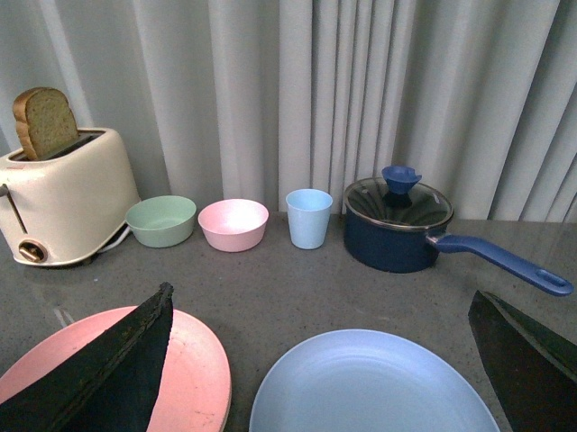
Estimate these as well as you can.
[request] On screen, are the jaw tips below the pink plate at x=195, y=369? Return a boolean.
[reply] False
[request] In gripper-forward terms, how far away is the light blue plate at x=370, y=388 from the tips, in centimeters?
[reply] 16.0
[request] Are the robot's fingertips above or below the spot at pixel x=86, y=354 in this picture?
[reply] Above
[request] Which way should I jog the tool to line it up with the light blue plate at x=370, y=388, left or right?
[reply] right
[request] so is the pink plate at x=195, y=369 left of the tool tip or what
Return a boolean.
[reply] True
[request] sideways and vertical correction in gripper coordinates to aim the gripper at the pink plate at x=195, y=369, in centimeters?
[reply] 10.8 to the left / 25.7 down
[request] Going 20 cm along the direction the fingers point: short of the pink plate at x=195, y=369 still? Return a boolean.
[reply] False
